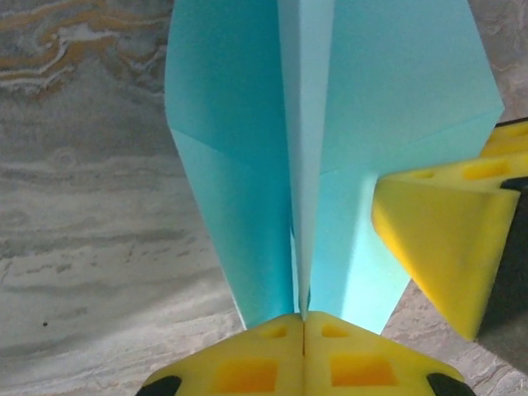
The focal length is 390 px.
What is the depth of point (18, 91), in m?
0.080
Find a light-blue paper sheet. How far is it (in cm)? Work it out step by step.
Location: (271, 116)
Endpoints: (174, 139), (485, 139)
Apparent size = 485 − 174 = 311 px
Physical size ≈ 7.2 cm
Distance from the camera = focal length × physical size / apparent size = 390 × 7.2 / 311 = 9.0 cm
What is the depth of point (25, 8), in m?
0.078
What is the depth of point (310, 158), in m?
0.073
